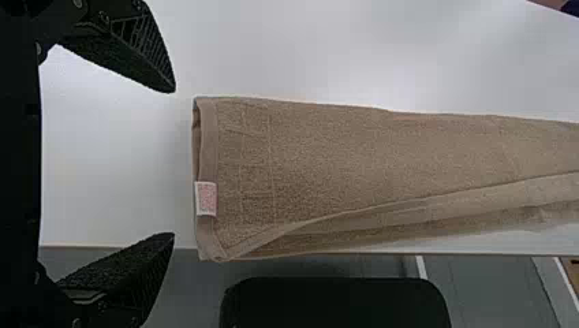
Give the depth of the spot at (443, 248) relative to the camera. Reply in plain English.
About 311mm.
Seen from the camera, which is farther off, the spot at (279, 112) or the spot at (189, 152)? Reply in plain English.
It's the spot at (279, 112).
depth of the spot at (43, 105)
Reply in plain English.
Maybe 249mm.
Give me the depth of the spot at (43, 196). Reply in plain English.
It's 220mm away.
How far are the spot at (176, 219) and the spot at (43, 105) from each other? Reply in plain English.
Just about 151mm.
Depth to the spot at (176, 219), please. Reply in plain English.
That's 242mm.
